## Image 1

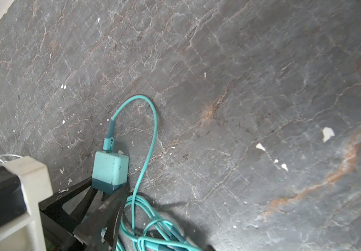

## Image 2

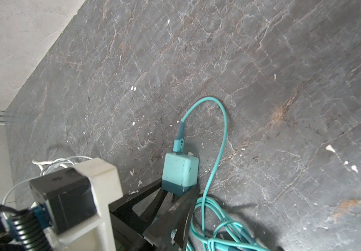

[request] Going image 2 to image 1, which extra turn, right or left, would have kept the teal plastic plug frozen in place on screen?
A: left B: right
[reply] A
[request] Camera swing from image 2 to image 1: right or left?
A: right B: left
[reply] A
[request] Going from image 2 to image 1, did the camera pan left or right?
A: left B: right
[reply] B
